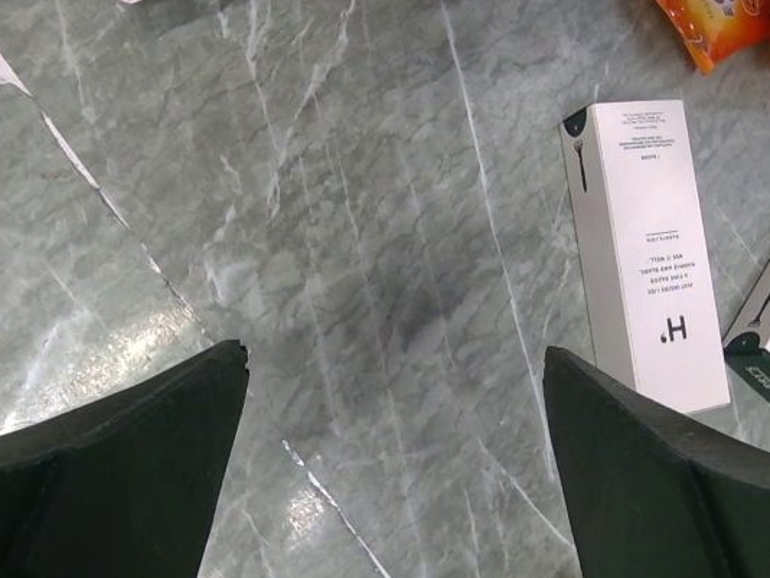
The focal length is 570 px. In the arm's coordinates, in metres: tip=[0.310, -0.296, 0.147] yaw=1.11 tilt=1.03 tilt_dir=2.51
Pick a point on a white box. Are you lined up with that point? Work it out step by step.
White box: at (625, 149)
Going straight down, the gripper lands at: (329, 358)
Offset right in the picture ≈ 0.142 m
Offset up in the picture ≈ 0.108 m
Picture right, in the arm's axes = (cos(yaw), sin(yaw)) = (cos(1.11), sin(1.11)) = (0.445, 0.896)
Picture up, in the arm's axes = (-sin(yaw), cos(yaw)) = (-0.896, 0.445)
Move = offset right × picture right + offset up × picture up = 0.142 × (0.445, 0.896) + 0.108 × (-0.896, 0.445) = (-0.034, 0.175) m
Goal = tip + move = (0.310, -0.296) + (-0.034, 0.175) = (0.276, -0.121) m
Distance to move = √((-0.034)² + 0.175²) = 0.178 m
Lined up (within 0.02 m)? 0.178 ≥ 0.02, so no
